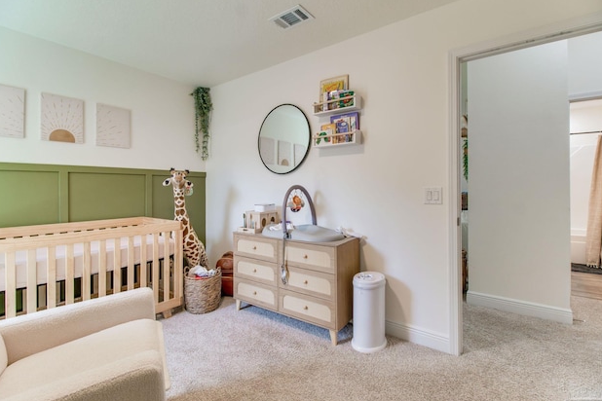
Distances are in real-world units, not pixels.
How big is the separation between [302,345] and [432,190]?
1460 mm

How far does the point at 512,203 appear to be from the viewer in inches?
100

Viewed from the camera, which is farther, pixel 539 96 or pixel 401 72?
pixel 539 96

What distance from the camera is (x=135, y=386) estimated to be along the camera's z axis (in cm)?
83

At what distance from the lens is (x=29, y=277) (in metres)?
1.81

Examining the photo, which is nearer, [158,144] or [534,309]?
[534,309]

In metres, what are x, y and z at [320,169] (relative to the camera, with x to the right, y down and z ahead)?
(0.18, -0.28, 2.50)

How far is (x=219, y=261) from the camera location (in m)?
3.02

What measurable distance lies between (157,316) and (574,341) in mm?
3309

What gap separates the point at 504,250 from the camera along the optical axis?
258 cm

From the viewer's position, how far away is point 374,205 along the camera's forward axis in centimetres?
222

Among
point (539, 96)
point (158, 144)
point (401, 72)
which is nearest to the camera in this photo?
point (401, 72)

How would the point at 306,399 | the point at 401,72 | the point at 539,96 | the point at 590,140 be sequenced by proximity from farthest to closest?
the point at 590,140, the point at 539,96, the point at 401,72, the point at 306,399

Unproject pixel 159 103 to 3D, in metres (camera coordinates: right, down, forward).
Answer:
(-1.59, -1.09, 3.09)

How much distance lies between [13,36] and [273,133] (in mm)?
2196

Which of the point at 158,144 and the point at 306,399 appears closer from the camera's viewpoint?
the point at 306,399

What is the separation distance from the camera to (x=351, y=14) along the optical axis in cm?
198

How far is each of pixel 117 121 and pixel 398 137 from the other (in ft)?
8.85

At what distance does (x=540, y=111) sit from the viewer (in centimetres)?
244

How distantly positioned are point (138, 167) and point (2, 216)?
3.61 ft

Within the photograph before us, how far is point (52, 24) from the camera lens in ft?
6.92

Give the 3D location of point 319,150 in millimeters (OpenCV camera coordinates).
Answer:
(172, -455, 2501)

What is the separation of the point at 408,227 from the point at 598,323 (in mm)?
1815
